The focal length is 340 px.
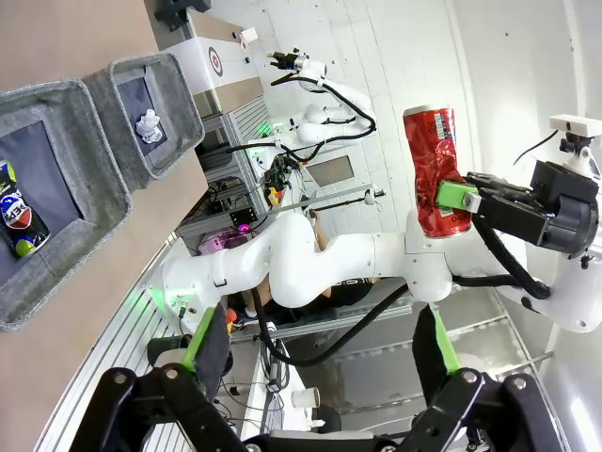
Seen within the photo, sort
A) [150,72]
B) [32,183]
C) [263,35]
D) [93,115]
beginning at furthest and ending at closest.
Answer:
1. [263,35]
2. [150,72]
3. [93,115]
4. [32,183]

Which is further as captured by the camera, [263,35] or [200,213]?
[263,35]

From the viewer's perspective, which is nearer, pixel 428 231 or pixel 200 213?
pixel 428 231

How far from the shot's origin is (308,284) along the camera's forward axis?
74.7 centimetres

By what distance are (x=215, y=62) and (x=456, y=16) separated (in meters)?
2.398

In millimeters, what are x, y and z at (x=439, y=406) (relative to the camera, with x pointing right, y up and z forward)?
(38, -50, 83)

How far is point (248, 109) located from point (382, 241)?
1.629 metres

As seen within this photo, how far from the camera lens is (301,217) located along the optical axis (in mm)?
856

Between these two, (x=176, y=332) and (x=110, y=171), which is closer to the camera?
(x=110, y=171)

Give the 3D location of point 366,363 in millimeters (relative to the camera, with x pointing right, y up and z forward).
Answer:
(617, -1328, 3206)

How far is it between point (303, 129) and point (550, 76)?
1.647 metres

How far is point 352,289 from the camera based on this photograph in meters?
2.820

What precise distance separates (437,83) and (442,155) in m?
3.204

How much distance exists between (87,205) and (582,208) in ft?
2.092

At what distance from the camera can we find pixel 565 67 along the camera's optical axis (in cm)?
143.2

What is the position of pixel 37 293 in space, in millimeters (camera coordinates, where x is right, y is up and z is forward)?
(-324, -76, 319)

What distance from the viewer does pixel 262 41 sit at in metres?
2.906

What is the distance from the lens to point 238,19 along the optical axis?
2803mm

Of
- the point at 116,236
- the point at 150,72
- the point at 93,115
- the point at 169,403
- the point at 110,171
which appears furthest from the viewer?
the point at 150,72

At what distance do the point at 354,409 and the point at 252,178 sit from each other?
2337 millimetres

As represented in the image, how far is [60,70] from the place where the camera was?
16.19 inches

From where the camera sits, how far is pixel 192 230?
205.0 cm

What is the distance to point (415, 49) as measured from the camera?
2.814 meters
